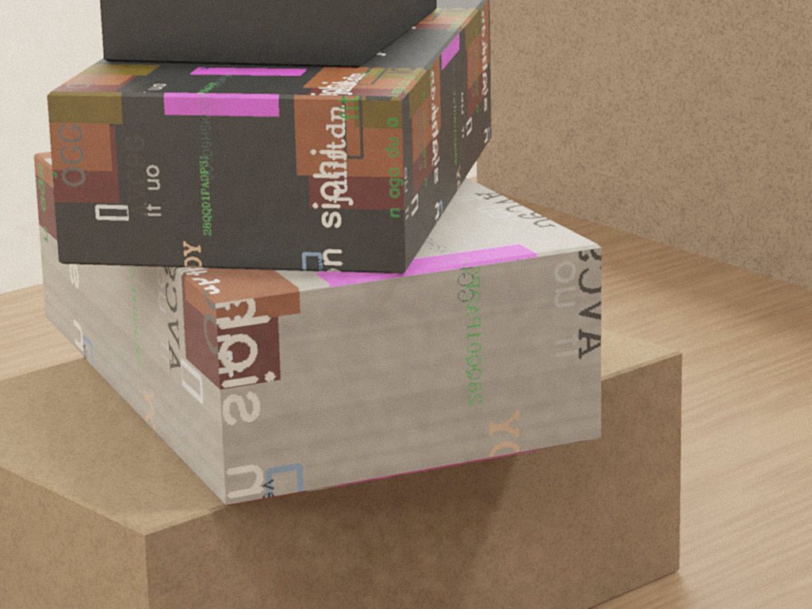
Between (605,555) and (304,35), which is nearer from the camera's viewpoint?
(304,35)

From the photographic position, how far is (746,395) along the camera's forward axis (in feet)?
2.680

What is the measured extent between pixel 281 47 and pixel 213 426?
9.7 centimetres

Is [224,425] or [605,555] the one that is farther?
[605,555]

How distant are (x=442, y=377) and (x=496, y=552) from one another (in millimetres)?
75

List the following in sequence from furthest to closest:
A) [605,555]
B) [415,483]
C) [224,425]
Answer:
[605,555], [415,483], [224,425]

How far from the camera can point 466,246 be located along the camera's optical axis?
570mm

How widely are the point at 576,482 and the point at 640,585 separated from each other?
4.7 centimetres

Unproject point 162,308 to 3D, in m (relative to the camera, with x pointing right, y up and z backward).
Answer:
(-0.061, -0.001, -0.573)

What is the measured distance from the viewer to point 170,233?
55.5 cm

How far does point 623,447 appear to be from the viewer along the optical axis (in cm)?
64.3

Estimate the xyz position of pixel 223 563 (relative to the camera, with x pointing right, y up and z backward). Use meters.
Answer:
(-0.044, -0.062, -0.552)

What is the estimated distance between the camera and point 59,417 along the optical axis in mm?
611

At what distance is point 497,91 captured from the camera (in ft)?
3.566

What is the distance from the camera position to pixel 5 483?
579mm

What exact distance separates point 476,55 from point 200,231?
12.8 cm

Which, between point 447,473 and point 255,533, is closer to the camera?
point 255,533

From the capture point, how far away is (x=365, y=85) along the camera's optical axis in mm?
549

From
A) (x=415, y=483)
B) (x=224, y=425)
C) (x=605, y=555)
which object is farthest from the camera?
(x=605, y=555)

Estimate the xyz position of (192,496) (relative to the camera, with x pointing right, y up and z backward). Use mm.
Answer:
(-52, -46, -555)

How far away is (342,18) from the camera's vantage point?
1.853 feet

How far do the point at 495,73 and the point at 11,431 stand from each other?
52.6 cm

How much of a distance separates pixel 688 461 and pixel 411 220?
0.234 meters
